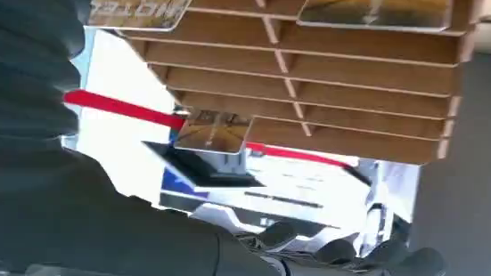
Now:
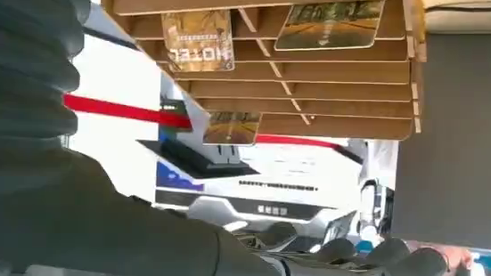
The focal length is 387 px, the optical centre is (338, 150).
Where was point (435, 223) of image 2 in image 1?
[456, 267]
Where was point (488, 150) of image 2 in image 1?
out of view
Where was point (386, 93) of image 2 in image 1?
[416, 108]
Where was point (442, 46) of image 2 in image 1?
[476, 65]
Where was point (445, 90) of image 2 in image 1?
[477, 114]
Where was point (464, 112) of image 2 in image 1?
out of view
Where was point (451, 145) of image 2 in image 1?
[480, 177]
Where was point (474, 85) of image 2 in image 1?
out of view
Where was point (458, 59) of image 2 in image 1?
out of view
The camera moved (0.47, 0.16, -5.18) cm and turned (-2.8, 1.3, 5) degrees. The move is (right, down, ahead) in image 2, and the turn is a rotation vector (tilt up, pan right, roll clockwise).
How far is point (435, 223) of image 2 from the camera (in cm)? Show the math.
In image 1: (456, 267)
Lens distortion: small
Without the rotation = (456, 267) rotated by (2.8, -1.3, -5) degrees = (454, 236)
Disparity in x = 454 - 435 = 19 px
Pixels from centre = 454 - 338 = 116 px
Depth = (focal length * move right - pixels from centre * move ahead) / disparity = (387 * 0.47 - 116 * (-5.18)) / 19 = (181.89 - (-600.88)) / 19 = 782.77 / 19 = 41.2 cm
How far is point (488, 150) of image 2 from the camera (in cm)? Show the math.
In image 1: out of view, so can't triangulate
Estimated depth ≈ 41.6 cm
